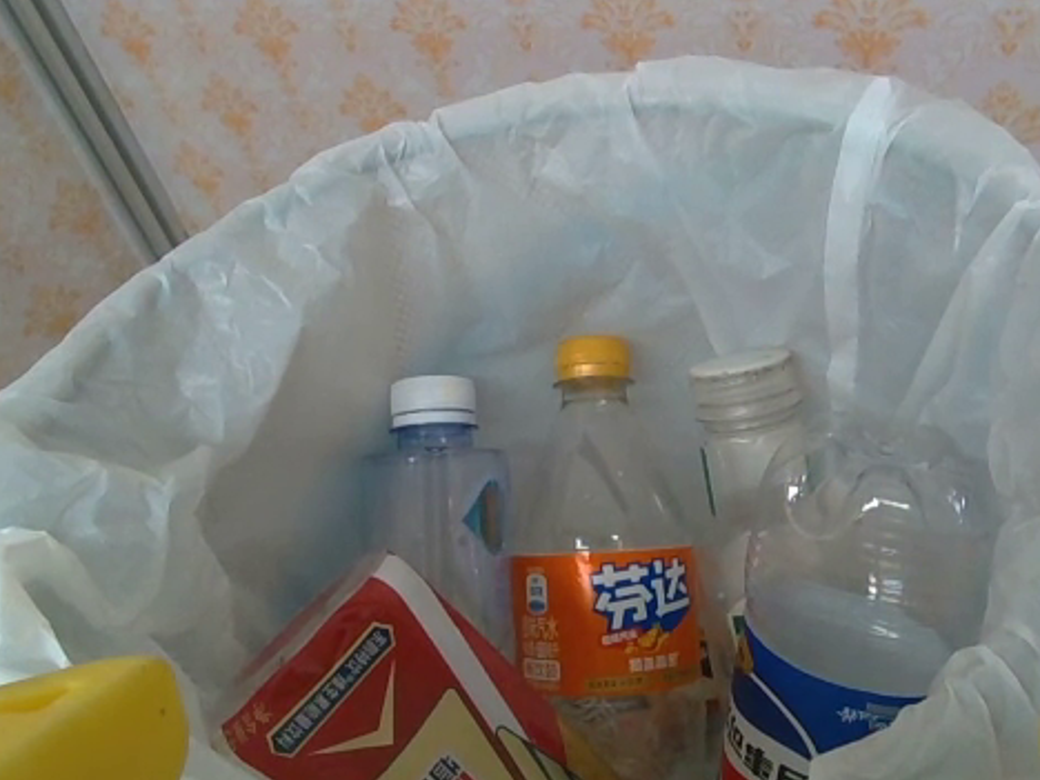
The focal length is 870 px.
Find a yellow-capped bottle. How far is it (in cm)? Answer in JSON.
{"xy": [605, 567], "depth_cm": 30.8}
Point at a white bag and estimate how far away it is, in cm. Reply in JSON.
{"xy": [150, 501], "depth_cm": 20.7}
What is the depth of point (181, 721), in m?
0.094
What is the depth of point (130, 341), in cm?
24.5
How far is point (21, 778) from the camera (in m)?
0.070
